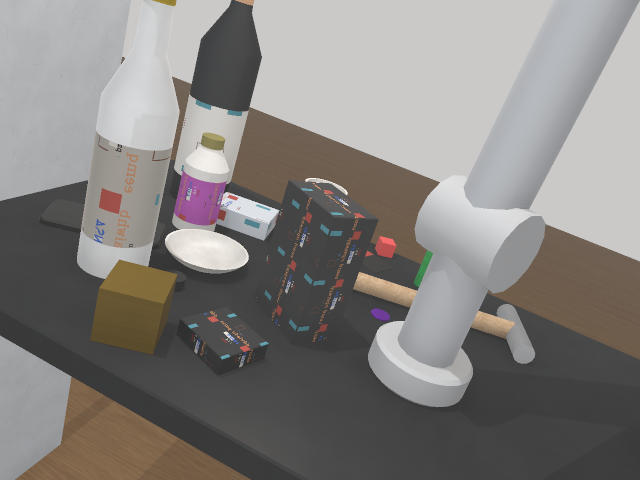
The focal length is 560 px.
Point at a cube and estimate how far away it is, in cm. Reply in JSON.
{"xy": [385, 247], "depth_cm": 88.1}
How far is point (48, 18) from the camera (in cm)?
83.6
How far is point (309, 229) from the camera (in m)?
0.566
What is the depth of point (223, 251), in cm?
72.3
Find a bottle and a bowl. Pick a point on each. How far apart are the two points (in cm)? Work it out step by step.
Bottle: pixel (202, 185), depth ≈ 72.9 cm
Bowl: pixel (206, 250), depth ≈ 71.7 cm
Difference in the image plane ≈ 8.5 cm
Depth difference = 72.9 − 71.7 = 1.2 cm
Total distance = √(difference in the image plane² + depth difference²) = √(8.5² + 1.2²) = 8.6 cm
